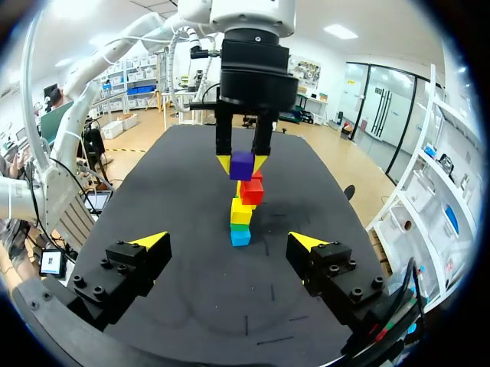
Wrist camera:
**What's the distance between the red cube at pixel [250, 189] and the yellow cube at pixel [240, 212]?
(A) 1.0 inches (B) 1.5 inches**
(B) 1.5 inches

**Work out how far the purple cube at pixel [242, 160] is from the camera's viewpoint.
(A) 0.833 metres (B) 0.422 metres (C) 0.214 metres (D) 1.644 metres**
(C) 0.214 metres

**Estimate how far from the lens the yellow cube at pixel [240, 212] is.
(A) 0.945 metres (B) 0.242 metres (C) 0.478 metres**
(B) 0.242 metres

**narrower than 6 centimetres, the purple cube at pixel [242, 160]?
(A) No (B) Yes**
(B) Yes

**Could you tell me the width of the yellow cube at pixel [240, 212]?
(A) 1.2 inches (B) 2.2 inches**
(A) 1.2 inches

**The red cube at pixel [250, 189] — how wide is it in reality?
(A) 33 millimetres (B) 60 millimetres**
(A) 33 millimetres

